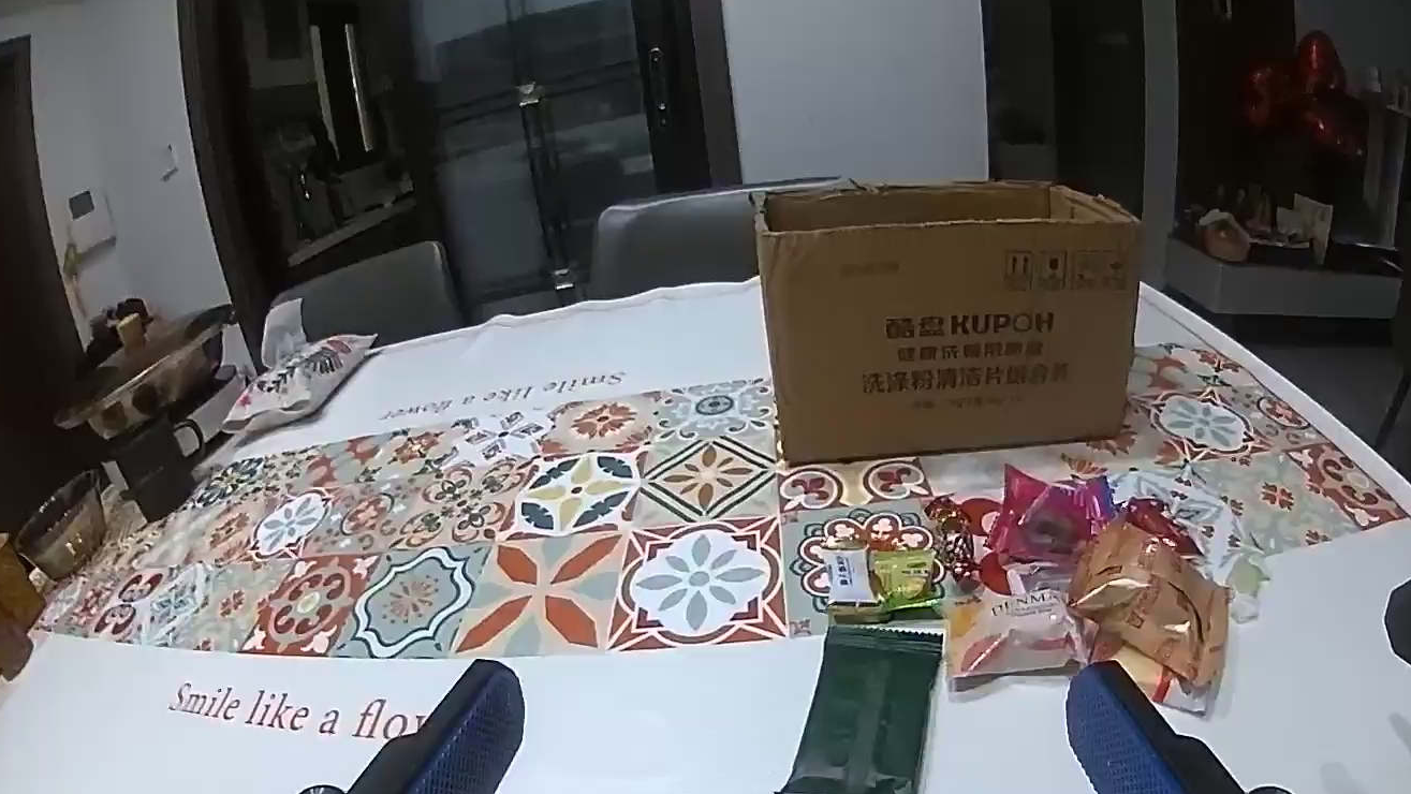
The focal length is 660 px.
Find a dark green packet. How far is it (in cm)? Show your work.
Location: (865, 734)
Edges: (810, 708), (927, 727)
Span in the image = sqrt((927 - 810)^2 + (727 - 708)^2) = 119 px
Real span ≈ 4.7 cm
Distance from the camera = focal length * real span / span in the image = 660 * 4.7 / 119 = 26.1 cm
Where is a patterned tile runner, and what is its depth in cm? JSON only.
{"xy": [644, 520], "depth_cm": 38.8}
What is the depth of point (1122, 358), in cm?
37.7
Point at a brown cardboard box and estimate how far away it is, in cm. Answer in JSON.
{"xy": [930, 318], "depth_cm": 36.0}
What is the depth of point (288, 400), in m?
0.581
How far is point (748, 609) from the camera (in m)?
0.319
